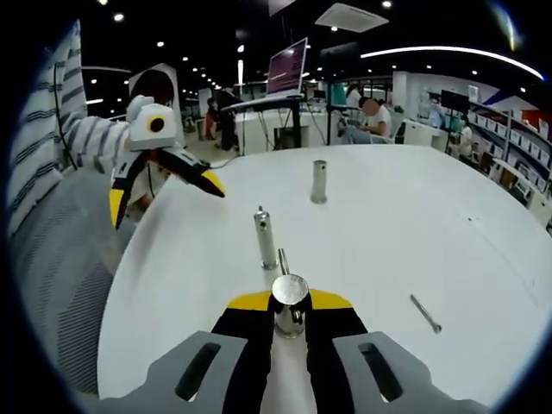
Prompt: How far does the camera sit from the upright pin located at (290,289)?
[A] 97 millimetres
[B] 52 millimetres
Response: [A] 97 millimetres

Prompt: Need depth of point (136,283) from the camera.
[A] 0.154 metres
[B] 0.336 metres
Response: [A] 0.154 metres

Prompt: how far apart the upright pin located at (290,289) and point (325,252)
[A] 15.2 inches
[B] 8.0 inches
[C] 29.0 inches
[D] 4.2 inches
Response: [D] 4.2 inches

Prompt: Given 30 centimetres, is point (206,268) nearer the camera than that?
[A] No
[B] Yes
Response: [B] Yes

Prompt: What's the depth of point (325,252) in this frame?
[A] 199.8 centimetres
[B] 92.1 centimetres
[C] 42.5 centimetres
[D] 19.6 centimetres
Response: [D] 19.6 centimetres

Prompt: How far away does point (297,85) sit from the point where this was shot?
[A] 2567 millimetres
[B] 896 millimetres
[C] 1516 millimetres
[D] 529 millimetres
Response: [D] 529 millimetres

